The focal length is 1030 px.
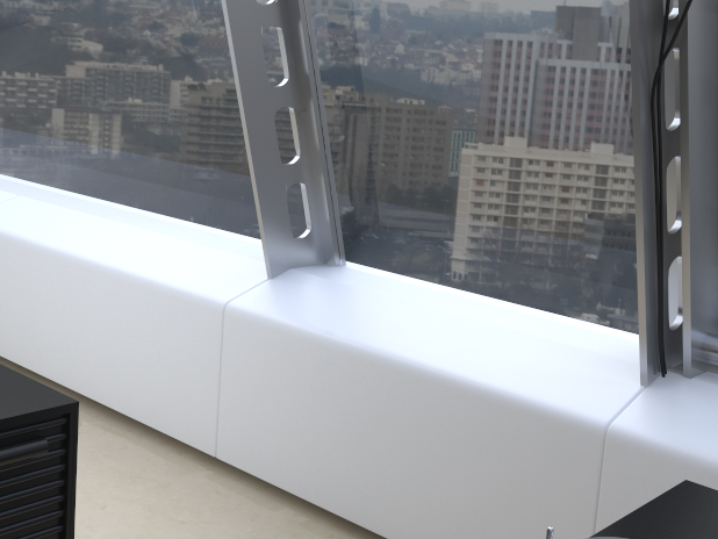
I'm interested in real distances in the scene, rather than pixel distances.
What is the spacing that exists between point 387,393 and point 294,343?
43 cm

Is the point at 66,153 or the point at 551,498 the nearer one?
the point at 551,498

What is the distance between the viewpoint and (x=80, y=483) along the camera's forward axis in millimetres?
3678

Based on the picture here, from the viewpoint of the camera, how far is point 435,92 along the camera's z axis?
3.37 meters

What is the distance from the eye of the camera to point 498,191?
335cm

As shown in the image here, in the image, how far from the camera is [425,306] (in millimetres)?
3483

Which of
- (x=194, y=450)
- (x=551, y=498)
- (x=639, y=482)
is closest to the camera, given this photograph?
(x=639, y=482)

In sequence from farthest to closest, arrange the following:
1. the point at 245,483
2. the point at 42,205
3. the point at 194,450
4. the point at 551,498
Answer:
the point at 42,205 > the point at 194,450 > the point at 245,483 > the point at 551,498

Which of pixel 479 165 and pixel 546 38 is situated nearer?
pixel 546 38

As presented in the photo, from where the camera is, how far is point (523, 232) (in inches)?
132

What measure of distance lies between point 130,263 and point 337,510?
1.40 metres

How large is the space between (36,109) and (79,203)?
56 cm

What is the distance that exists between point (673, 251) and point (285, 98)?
61.4 inches

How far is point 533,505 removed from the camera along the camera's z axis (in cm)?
290

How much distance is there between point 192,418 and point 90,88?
1759 mm

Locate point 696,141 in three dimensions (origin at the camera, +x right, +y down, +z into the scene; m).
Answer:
(0.87, -0.33, 2.61)

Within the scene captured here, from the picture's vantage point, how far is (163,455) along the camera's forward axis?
3.97 metres

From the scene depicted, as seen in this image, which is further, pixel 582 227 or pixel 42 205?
pixel 42 205

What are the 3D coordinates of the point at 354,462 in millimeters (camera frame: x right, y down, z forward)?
(-12, 619, 3357)

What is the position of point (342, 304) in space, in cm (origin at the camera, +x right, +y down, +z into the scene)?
(-6, 12, 358)

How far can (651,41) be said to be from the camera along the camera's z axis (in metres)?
2.51

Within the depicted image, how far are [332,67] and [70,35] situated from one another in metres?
1.67

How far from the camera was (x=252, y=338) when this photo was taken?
11.9ft
